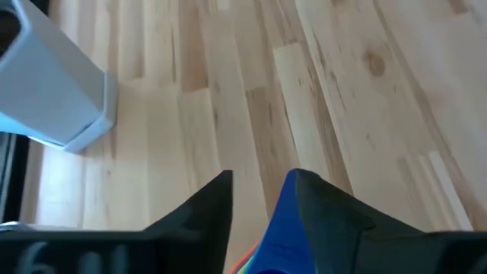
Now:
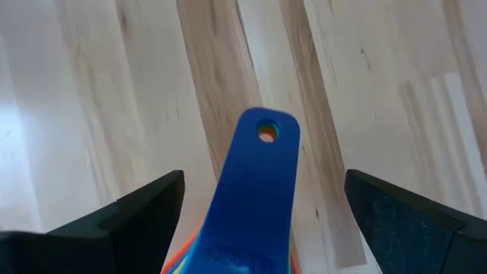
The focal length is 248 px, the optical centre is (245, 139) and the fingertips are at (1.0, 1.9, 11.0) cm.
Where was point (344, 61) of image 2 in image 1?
[356, 142]
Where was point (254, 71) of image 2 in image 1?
[295, 147]
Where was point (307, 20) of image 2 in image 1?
[329, 115]
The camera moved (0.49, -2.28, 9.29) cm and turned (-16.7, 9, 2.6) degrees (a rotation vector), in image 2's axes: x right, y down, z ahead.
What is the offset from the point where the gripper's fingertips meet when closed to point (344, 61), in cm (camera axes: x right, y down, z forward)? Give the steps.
In image 1: (356, 142)
Lens distortion: small
With the camera's turn undone = (356, 142) rotated by (16.7, -9, -2.6) degrees = (314, 65)
Parallax in x = 314 − 344 = -30 px
Pixels from centre = 314 − 245 = 69 px
Depth = (focal length × move right − pixels from centre × move ahead) ÷ parallax = (248 × 0.49 − 69 × 9.29) ÷ (-30) = (121.52 − 641.01) ÷ (-30) = -519.49 ÷ (-30) = 17.3 cm
Right of the camera = (x − centre x) × depth ÷ focal length = (344 − 245) × 17.3 ÷ 248 = 6.9 cm
Down from the camera = (y − centre y) × depth ÷ focal length = (61 − 139) × 17.3 ÷ 248 = -5.4 cm
Offset = (right, down, depth) − fingertips = (6.9, -5.4, 17.3) − (1.0, 1.9, 11.0) = (5.9, -7.3, 6.3) cm
Between the fingers? no
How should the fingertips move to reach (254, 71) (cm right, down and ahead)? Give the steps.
In image 1: (295, 147)
Lens distortion: small
With the camera's turn undone = (295, 147) rotated by (16.7, -9, -2.6) degrees = (255, 72)
Parallax in x = 255 − 254 = 1 px, too small to triangulate
Depth ≈ 17.3 cm
Right of the camera = (x − centre x) × depth ÷ focal length = (254 − 245) × 17.3 ÷ 248 = 0.6 cm
Down from the camera = (y − centre y) × depth ÷ focal length = (71 − 139) × 17.3 ÷ 248 = -4.7 cm
Offset = (right, down, depth) − fingertips = (0.6, -4.7, 17.3) − (1.0, 1.9, 11.0) = (-0.4, -6.6, 6.3) cm
Between the fingers? no
